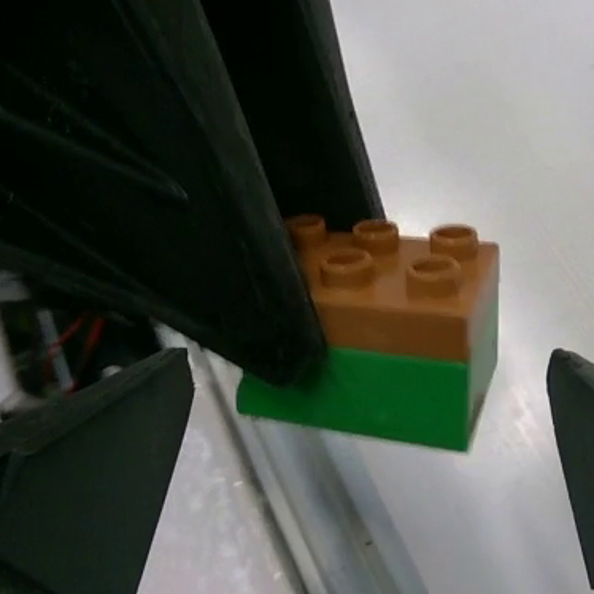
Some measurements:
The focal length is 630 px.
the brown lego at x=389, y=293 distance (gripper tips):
4.6 cm
